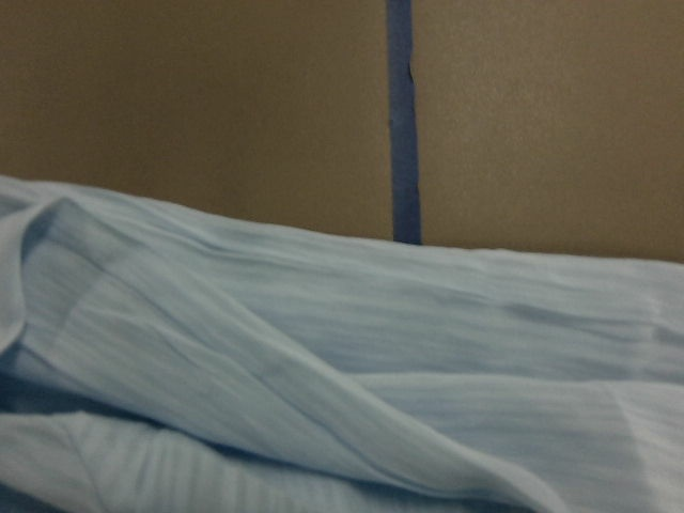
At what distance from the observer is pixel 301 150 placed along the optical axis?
176mm

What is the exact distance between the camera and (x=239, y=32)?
187mm

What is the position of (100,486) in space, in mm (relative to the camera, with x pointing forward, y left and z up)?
(138, 68, -65)

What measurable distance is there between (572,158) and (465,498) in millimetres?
120

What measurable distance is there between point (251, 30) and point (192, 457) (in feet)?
0.494

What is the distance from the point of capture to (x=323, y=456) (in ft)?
0.467

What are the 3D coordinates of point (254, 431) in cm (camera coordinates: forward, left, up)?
(14.3, 2.6, -5.1)

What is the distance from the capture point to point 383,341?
0.499 feet

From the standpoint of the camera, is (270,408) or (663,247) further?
(663,247)

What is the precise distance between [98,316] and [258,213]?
5.9 centimetres

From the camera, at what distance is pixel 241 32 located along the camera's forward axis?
18.7cm

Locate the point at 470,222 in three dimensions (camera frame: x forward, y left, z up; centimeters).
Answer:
(17.1, -4.4, 1.1)

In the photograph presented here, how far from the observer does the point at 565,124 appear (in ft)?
0.592

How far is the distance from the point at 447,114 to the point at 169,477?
0.489ft

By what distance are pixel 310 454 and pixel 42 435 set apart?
0.078m

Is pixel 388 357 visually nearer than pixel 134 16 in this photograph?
Yes

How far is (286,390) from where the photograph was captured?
0.145 m

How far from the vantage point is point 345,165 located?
176mm

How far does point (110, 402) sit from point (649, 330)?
0.163 meters

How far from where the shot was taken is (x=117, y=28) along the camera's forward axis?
0.186 metres
